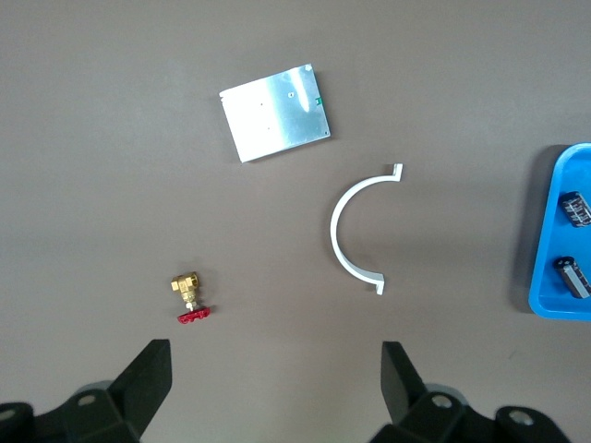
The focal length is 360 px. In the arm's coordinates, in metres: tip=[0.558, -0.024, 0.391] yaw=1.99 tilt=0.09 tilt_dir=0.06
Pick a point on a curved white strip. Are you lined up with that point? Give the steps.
Curved white strip: at (372, 277)
Going straight down, the gripper lands at: (299, 222)
Gap right in the picture: about 0.110 m
Gap up in the picture: about -0.085 m
Picture right, in the arm's axes = (cos(yaw), sin(yaw)) = (cos(1.99), sin(1.99)) = (-0.407, 0.913)
Picture up, in the arm's axes = (-sin(yaw), cos(yaw)) = (-0.913, -0.407)
Move = gap right * picture right + gap up * picture up = 0.110 * (-0.407, 0.913) + (-0.085) * (-0.913, -0.407) = (0.033, 0.135) m
Target = tip + move = (0.558, -0.024) + (0.033, 0.135) = (0.591, 0.111) m
Distance to move = sqrt(0.033^2 + 0.135^2) = 0.139 m
Lined up (within 0.02 m)? 0.139 >= 0.02, so no
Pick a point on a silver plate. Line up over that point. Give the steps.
Silver plate: at (275, 114)
Going straight down, the gripper lands at: (299, 222)
Gap right in the picture: about -0.028 m
Gap up in the picture: about 0.156 m
Picture right, in the arm's axes = (cos(yaw), sin(yaw)) = (cos(1.99), sin(1.99)) = (-0.407, 0.913)
Picture up, in the arm's axes = (-sin(yaw), cos(yaw)) = (-0.913, -0.407)
Move = gap right * picture right + gap up * picture up = -0.028 * (-0.407, 0.913) + 0.156 * (-0.913, -0.407) = (-0.131, -0.089) m
Target = tip + move = (0.558, -0.024) + (-0.131, -0.089) = (0.427, -0.113) m
Distance to move = sqrt((-0.131)^2 + (-0.089)^2) = 0.158 m
Lined up already (within 0.02 m)? 0.158 >= 0.02, so no
